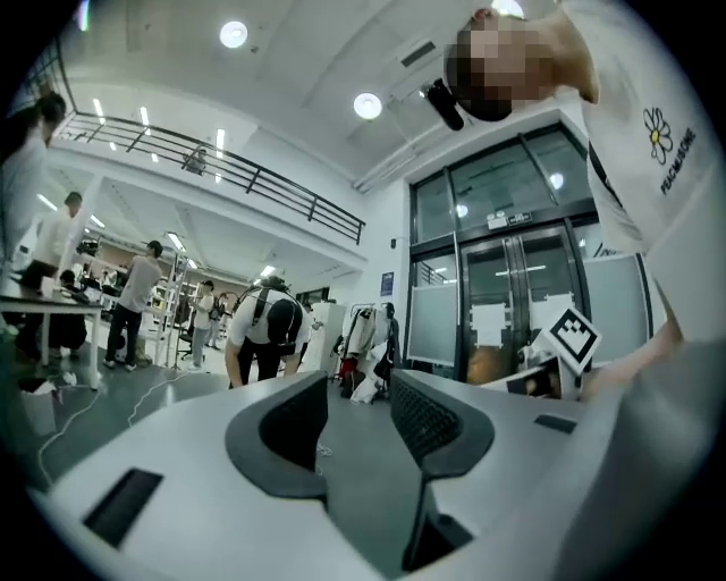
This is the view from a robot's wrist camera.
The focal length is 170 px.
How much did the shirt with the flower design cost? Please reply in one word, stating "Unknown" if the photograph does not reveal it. Unknown
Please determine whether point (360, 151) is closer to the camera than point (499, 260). no
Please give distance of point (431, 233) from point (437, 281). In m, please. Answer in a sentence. Going straight from point (431, 233) to point (437, 281) covers 1.07 m.
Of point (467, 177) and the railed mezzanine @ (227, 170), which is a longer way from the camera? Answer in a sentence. Comparing how far point (467, 177) and the railed mezzanine @ (227, 170) are from the camera, the farther is point (467, 177).
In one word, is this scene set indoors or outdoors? Indoors
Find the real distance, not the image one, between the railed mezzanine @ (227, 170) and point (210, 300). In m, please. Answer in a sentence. The real-world distance between the railed mezzanine @ (227, 170) and point (210, 300) is approximately 2.42 m.
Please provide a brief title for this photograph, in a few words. Gripper view of a busy workshop
